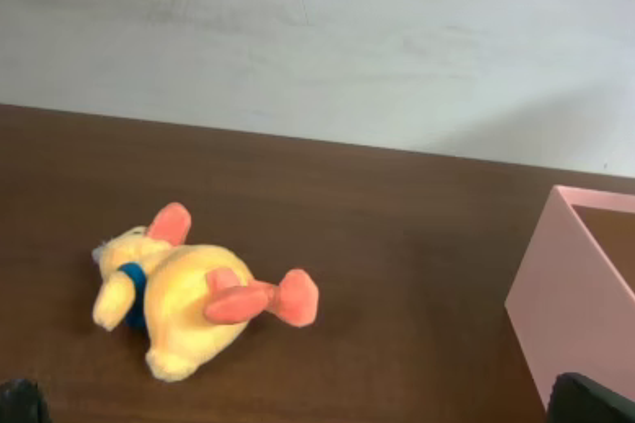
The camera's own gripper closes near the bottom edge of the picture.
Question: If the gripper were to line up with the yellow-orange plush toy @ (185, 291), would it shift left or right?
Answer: left

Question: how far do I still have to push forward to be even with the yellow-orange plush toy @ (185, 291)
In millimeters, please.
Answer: 175

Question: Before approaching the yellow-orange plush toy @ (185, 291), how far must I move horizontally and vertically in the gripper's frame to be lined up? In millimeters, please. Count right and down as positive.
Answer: -61, 95

